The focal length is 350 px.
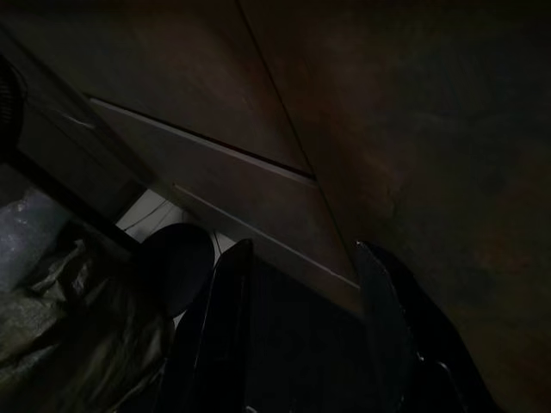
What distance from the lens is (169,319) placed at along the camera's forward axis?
960mm

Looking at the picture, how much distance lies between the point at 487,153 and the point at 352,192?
0.373 ft

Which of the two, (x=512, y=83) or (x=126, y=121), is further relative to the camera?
(x=126, y=121)

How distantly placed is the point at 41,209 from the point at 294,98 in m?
0.783

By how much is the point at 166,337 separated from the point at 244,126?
0.823 meters

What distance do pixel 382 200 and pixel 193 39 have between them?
0.531 feet

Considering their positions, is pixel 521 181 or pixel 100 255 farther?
pixel 100 255

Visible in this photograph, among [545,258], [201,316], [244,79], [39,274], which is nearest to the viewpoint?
[201,316]

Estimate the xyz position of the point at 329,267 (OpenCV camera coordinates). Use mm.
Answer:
(78, 98, 496)

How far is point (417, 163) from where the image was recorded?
181 mm

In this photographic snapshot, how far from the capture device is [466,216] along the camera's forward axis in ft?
0.629

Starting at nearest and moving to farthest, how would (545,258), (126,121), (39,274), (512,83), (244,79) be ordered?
(512,83), (545,258), (244,79), (126,121), (39,274)

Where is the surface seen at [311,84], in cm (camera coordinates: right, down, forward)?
(1.9, -6.0, 18.3)

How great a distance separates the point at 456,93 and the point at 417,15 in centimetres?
3.4

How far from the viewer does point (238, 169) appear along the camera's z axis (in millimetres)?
383

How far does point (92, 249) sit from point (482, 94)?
88.9 centimetres

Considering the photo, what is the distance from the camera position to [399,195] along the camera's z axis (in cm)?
21.7

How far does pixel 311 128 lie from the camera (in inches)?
8.59

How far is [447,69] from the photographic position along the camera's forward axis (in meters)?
0.126

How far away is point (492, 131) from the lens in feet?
0.447

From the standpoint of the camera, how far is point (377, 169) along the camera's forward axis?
209 millimetres

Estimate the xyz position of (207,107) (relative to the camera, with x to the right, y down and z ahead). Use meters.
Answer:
(-0.058, -0.078, 0.297)

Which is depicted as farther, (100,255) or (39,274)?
(100,255)
